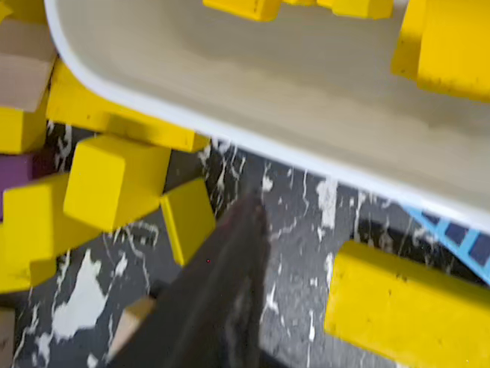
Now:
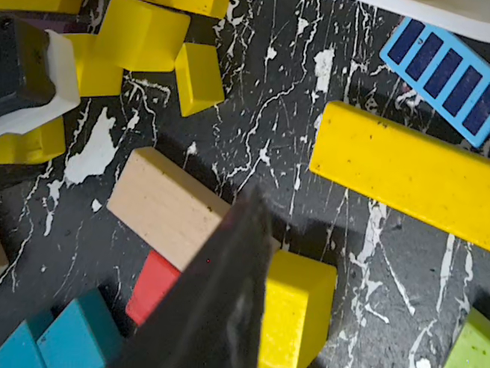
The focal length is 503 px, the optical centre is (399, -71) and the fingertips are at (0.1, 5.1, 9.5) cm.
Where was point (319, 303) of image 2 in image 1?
out of view
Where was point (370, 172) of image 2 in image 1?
[393, 333]
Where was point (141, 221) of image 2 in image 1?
out of view
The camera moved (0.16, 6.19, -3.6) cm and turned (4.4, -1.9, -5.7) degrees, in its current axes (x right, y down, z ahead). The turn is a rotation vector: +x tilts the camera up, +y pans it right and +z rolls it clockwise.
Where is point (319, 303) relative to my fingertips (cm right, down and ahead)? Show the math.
Match in image 1: out of view, so can't triangulate
Depth by eye ≈ 21.3 cm
Right of the camera ≈ -3.4 cm
Down from the camera ≈ 14.8 cm
From the fingertips = (right, down, depth) - fingertips = (-3.4, 14.8, 21.3) - (0.1, 5.1, 9.5) = (-3.5, 9.7, 11.8) cm
Between the fingers? no
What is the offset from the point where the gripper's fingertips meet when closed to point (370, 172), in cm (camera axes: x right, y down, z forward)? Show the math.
Match in image 1: (393, 333)
Lens distortion: small
With the camera's turn undone = (393, 333) rotated by (-4.4, 1.9, 5.7) degrees = (365, 398)
Disparity in y = 398 - 172 = 226 px
Pixels from centre = 398 - (-71) = 469 px
Depth = (focal length * move down - pixels from centre * move ahead) / disparity = (503 * 6.19 - 469 * (-3.6)) / 226 = (3113.57 - (-1688.4)) / 226 = 4801.97 / 226 = 21.2 cm
Right of the camera ≈ -1.2 cm
Down from the camera ≈ 9.5 cm
From the fingertips = (right, down, depth) - fingertips = (-1.2, 9.5, 21.2) - (0.1, 5.1, 9.5) = (-1.3, 4.4, 11.7) cm
Between the fingers? no
